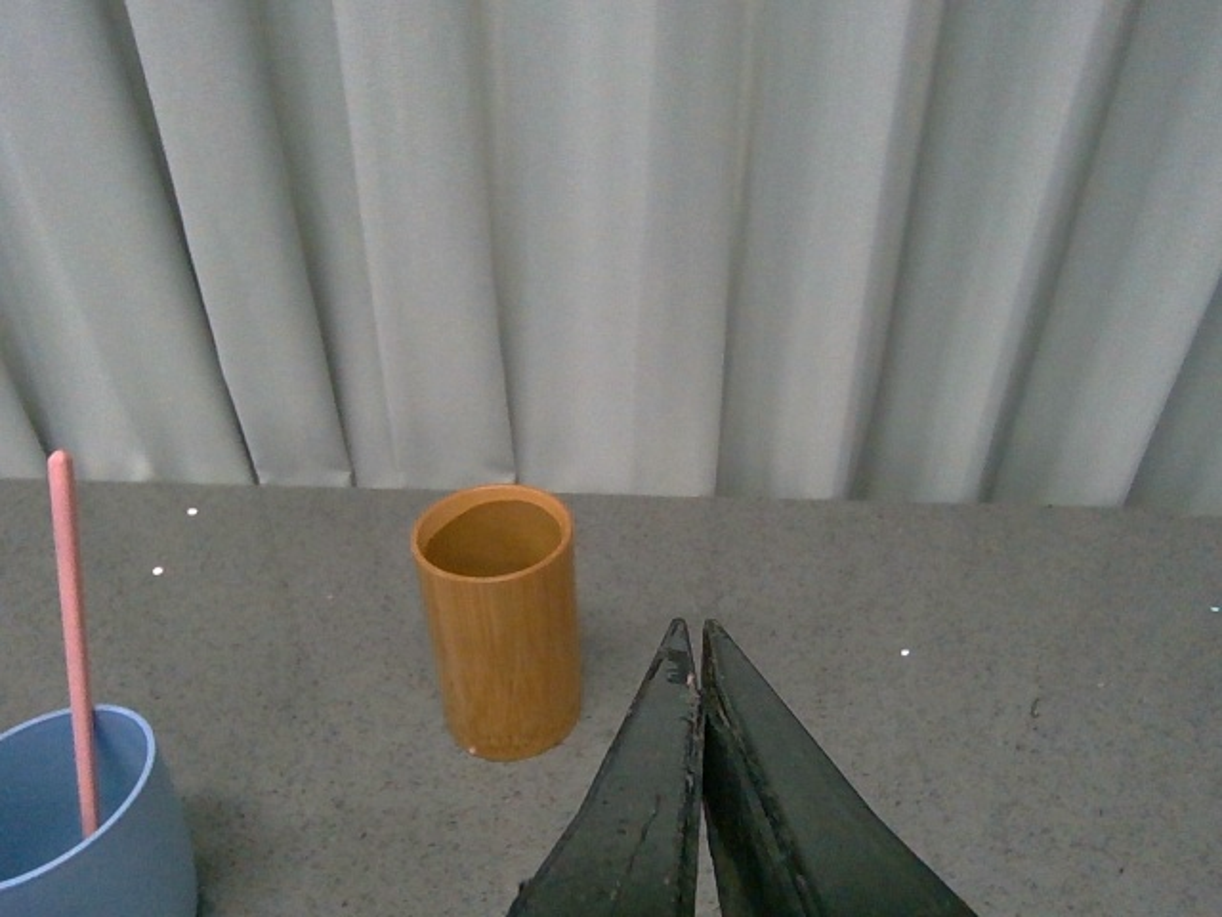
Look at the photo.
### Ignore everything else; how wide is the holder @ (x=501, y=619) in metres? Reply in plain English.
Something like 0.075 m.

### Can you estimate how long the holder @ (x=501, y=619) is in metres? Reply in plain English.
My estimate is 0.150 m.

### Report the point-to-point distance between the chopstick @ (x=71, y=640) and the cup @ (x=88, y=841). Measure in metres. Reply in plain English.
Estimated: 0.069 m.

### How far off is the holder @ (x=501, y=619) from whoever took this picture in metres? Reply in plain English.
Approximately 0.360 m.

### How far away from the viewer does the cup @ (x=88, y=841) sit in metres? Reply in plain English.
Approximately 0.258 m.

